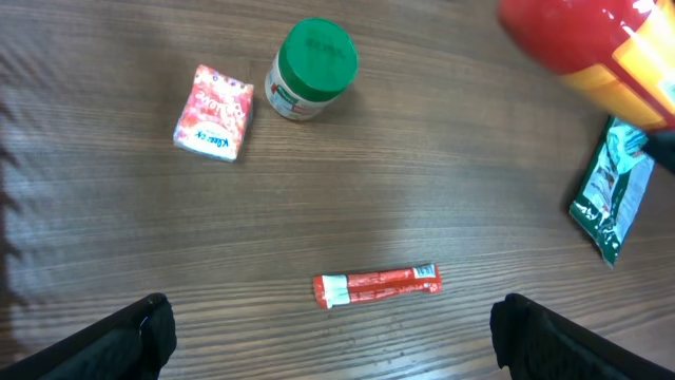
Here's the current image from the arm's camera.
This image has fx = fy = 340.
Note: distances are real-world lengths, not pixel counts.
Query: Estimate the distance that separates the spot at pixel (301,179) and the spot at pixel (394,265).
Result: About 14.4 centimeters, straight-line.
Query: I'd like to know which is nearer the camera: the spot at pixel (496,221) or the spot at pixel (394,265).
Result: That's the spot at pixel (394,265).
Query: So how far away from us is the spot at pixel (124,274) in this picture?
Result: About 28.3 centimeters from the camera.
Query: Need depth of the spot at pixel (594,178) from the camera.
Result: Somewhere near 52.9 centimeters.
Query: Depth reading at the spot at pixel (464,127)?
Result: 45.7 centimeters, roughly.
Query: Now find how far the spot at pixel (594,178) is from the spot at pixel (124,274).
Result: I'd say 63.5 centimeters.
